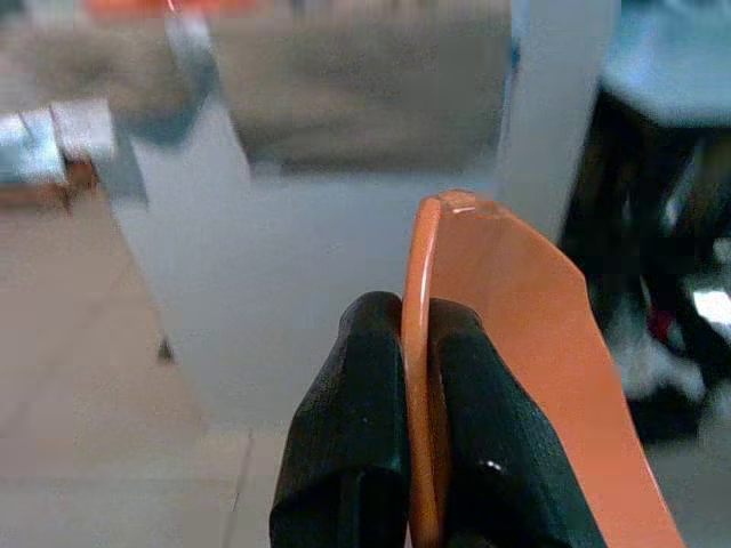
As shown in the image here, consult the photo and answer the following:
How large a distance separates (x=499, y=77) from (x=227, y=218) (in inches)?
15.37

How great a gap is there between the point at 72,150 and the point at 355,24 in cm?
35.7

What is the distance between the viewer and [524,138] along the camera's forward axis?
56.9 cm

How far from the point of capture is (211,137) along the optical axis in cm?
57.2

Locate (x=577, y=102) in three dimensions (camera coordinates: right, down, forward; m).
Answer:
(0.247, -0.202, 0.547)

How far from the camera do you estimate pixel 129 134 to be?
0.57 m

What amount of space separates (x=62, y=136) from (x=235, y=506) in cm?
68.5

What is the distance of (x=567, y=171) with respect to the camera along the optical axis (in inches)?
23.71

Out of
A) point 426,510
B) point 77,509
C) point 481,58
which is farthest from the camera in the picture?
point 77,509

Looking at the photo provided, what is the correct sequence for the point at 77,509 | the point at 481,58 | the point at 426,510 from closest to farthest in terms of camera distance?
the point at 426,510 → the point at 481,58 → the point at 77,509

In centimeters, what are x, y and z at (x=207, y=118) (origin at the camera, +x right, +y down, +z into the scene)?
(-19.3, -18.6, 55.7)

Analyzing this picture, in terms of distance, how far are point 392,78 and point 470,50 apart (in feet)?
0.29

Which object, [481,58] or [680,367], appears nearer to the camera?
[481,58]

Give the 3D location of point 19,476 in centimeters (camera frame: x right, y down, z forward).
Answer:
(-67.1, 39.2, 89.8)

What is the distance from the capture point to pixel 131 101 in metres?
0.52

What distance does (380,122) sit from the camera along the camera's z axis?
0.55 meters

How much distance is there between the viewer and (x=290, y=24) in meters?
0.49

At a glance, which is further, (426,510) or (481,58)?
(481,58)

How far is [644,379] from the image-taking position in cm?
83.9

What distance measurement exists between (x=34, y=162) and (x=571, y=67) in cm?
62.8

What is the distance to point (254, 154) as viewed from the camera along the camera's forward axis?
567mm

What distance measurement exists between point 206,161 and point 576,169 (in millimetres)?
478

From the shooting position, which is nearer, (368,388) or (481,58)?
(368,388)
